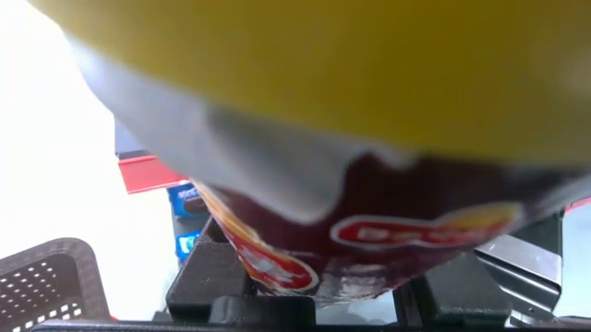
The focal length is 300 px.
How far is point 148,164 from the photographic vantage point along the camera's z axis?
32.1 centimetres

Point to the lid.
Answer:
(323, 65)

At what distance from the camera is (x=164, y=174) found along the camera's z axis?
0.331 meters

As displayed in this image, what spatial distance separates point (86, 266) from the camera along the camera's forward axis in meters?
0.302
